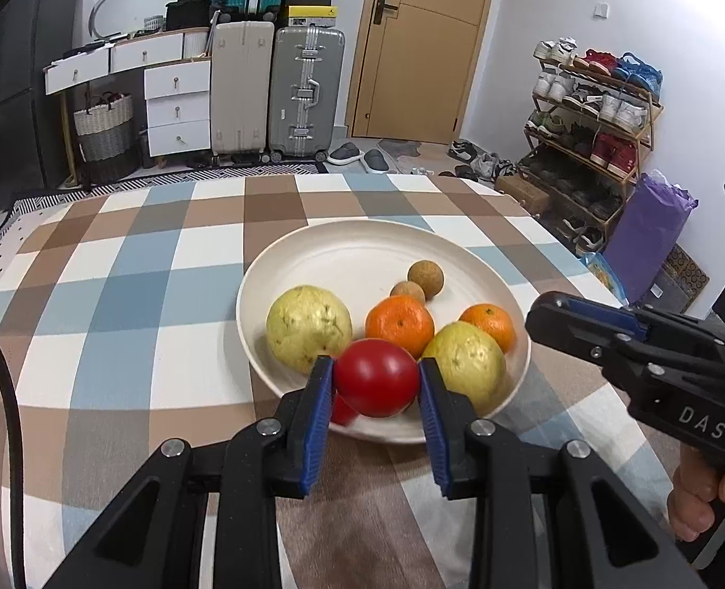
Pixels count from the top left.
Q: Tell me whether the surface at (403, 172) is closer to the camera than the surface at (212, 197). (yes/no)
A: no
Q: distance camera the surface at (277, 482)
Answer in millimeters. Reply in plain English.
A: The distance from the camera to the surface at (277, 482) is 68 mm.
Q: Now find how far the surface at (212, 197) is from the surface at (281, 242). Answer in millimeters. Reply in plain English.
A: The distance separating the surface at (281, 242) and the surface at (212, 197) is roughly 164 mm.
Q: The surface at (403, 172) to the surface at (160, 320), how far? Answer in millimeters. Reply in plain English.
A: The segment joining the surface at (403, 172) and the surface at (160, 320) has a length of 1669 mm.
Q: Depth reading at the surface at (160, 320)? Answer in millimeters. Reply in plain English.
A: In camera coordinates, the surface at (160, 320) has a depth of 199 mm.
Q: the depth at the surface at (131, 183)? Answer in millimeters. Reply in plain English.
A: Looking through the camera, the surface at (131, 183) is about 1252 mm away.
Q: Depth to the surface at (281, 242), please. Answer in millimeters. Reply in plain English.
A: The scene depth at the surface at (281, 242) is 239 mm.
